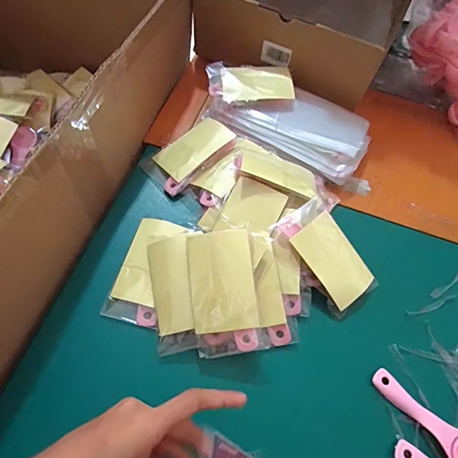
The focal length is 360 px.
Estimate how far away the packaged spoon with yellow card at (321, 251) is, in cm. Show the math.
Edges: (289, 207), (366, 292)
Actual span ≈ 12.1 cm
Apparent span = √((366 − 289)² + (292 − 207)²) = 115 px
Depth = focal length × actual span / apparent span = 360 × 12.1 / 115 = 37.9 cm
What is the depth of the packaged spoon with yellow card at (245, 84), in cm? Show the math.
Edges: (208, 84), (293, 84)
Actual span ≈ 11.2 cm
Apparent span = 293 − 208 = 85 px
Depth = focal length × actual span / apparent span = 360 × 11.2 / 85 = 47.4 cm
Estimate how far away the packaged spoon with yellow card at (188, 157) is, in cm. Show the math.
Edges: (163, 188), (226, 126)
Actual span ≈ 10.8 cm
Apparent span = √((226 − 163)² + (188 − 126)²) = 88 px
Depth = focal length × actual span / apparent span = 360 × 10.8 / 88 = 44.2 cm
